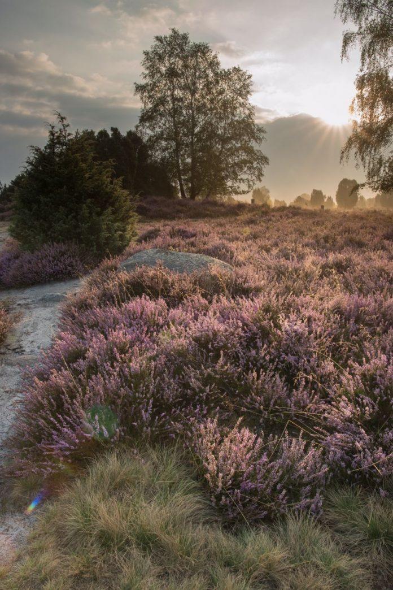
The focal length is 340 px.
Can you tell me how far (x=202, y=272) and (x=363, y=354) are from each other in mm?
2990

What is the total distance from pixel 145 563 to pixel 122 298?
3.86 m

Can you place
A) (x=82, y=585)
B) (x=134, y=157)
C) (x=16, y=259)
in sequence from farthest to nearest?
(x=134, y=157), (x=16, y=259), (x=82, y=585)

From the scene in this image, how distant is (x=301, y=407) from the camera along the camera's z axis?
2699mm

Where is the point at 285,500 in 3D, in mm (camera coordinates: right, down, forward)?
(512, 1183, 1958)

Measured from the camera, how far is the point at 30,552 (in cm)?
180

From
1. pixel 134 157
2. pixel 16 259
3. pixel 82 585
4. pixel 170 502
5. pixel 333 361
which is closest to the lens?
pixel 82 585

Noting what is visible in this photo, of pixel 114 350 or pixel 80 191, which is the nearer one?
pixel 114 350

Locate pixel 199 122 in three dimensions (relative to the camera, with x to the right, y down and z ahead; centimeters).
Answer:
(26, -1431, 2819)

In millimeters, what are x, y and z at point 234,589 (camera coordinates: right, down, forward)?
(170, 1333, 1541)

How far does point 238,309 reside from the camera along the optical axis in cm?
384

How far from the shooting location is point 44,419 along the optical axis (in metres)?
2.73

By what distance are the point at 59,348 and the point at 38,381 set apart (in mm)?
792

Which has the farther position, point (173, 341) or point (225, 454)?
point (173, 341)

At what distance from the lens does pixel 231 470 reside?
6.73ft

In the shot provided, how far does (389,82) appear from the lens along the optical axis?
15.1 m

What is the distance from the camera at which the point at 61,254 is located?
8.31 meters

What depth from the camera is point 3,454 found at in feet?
8.79

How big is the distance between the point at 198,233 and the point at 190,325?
26.9 ft

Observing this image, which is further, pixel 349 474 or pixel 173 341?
pixel 173 341

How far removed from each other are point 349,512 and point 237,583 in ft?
2.59

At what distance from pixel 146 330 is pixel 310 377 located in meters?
1.83

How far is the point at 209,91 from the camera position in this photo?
27703 millimetres
